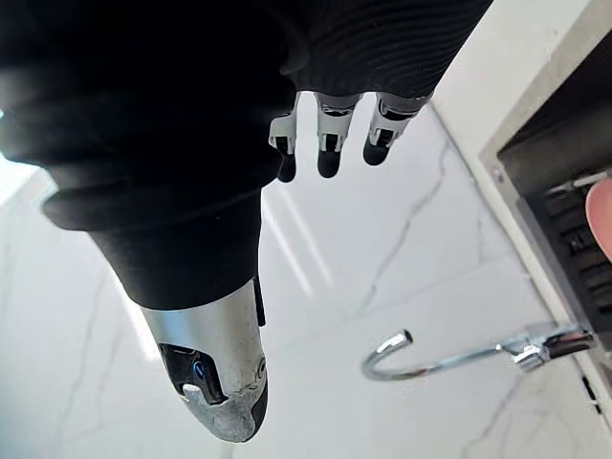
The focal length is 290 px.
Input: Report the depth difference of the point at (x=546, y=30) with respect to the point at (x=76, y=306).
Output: -18.2 in.
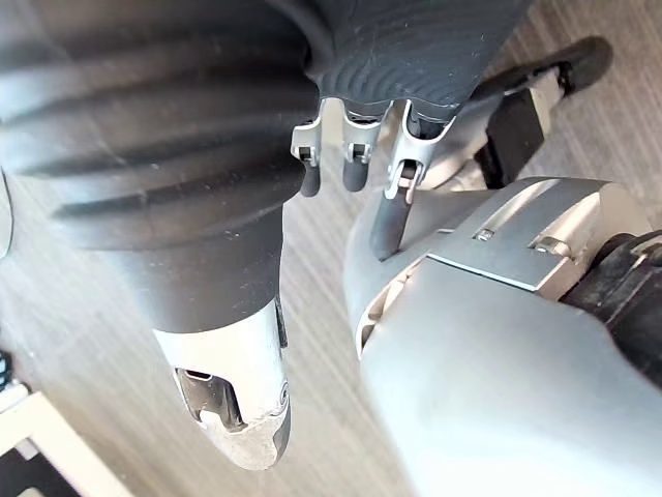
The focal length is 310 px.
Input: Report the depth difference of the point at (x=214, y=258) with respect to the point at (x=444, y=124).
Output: -2.3 in.
